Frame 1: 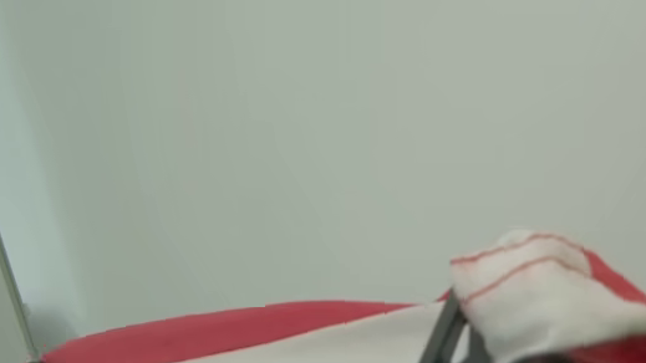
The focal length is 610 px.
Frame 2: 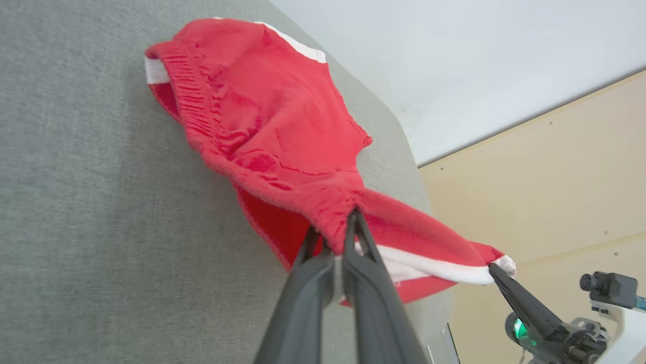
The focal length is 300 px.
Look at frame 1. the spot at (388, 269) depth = 83 cm
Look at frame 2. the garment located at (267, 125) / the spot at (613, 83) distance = 145 cm
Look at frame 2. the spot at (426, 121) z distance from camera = 123 cm
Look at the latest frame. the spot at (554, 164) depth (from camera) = 106 cm
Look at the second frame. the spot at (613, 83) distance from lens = 105 cm
